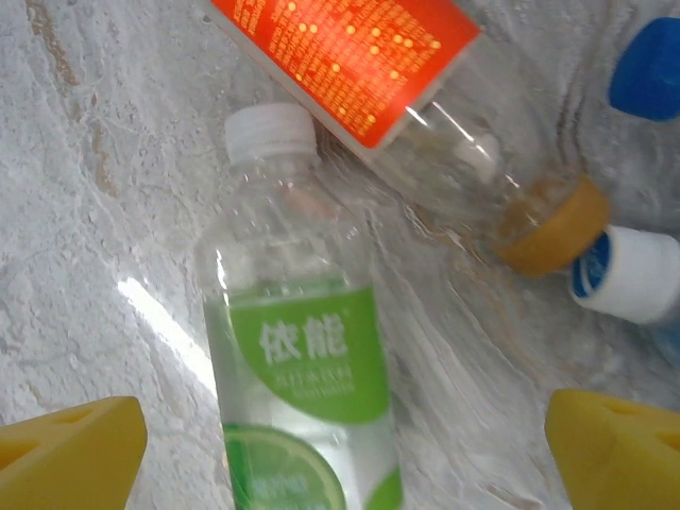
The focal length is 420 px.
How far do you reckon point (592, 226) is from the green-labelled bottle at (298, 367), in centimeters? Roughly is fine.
About 10 centimeters
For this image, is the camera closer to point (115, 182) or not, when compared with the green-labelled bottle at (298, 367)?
No
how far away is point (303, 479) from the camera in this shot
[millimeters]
About 126 millimeters
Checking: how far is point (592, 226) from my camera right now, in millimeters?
About 133 millimeters
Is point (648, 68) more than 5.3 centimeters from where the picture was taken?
Yes
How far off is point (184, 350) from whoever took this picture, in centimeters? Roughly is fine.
About 18 centimeters
